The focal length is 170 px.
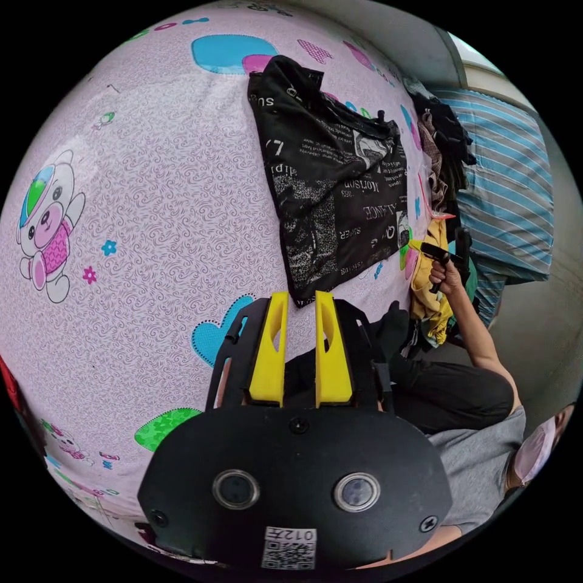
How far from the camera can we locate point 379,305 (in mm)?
477

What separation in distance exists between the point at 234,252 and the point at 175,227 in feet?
0.239

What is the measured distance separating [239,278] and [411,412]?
0.556m

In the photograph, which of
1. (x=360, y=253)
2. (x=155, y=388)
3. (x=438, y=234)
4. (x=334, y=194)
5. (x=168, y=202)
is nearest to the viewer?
(x=168, y=202)

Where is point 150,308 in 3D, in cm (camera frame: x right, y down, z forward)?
(-15.7, 1.2, 15.0)

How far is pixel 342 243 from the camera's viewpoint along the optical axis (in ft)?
0.890

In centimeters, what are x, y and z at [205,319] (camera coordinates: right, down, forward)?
(-10.7, 2.7, 19.3)

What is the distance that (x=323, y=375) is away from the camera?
70mm

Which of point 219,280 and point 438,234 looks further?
point 438,234

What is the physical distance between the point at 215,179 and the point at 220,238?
68 mm

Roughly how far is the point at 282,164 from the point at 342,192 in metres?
0.115

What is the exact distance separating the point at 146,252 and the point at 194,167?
103 mm

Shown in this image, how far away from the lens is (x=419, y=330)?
0.827 metres

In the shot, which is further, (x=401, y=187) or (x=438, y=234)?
(x=438, y=234)

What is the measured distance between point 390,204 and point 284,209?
0.314 meters

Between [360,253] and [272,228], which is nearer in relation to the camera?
[272,228]

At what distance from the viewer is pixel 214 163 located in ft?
0.474

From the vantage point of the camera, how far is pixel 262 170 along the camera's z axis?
179mm

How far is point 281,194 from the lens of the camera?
0.183 m

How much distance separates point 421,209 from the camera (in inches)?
22.37

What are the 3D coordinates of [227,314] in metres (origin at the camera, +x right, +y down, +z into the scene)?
(-0.084, 0.021, 0.209)

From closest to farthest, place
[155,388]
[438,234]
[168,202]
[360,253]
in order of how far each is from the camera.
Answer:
[168,202] < [155,388] < [360,253] < [438,234]

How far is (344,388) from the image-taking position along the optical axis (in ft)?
0.211
